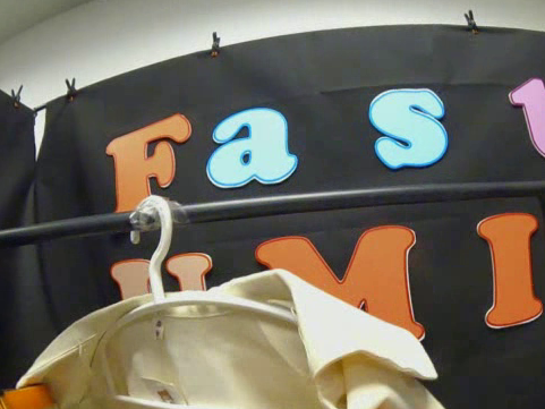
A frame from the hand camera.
Tell me how far it is between the surface at <297, 187> and the surface at <266, 26>. In m, please. Leave out the unit. 0.701
Depth reading at the surface at <297, 187> (m)? Leave out the unit. 0.901
The surface at <36, 206> from the surface at <47, 257>, distance (m)? Leave out the unit. 0.227
Looking at this photo, is the surface at <471, 256> or the surface at <36, 206> farther from where the picture was taken? surface at <36, 206>
Compute the depth of the surface at <47, 257> in camera coordinates. In m, please. Leave out the unit. 0.954
As seen in the photo, which lies farther from the camera: the surface at <466, 216> or the surface at <113, 117>? surface at <113, 117>
Estimate how far from the lens the surface at <266, 26> is. In m, please. Leave out the unit. 1.126
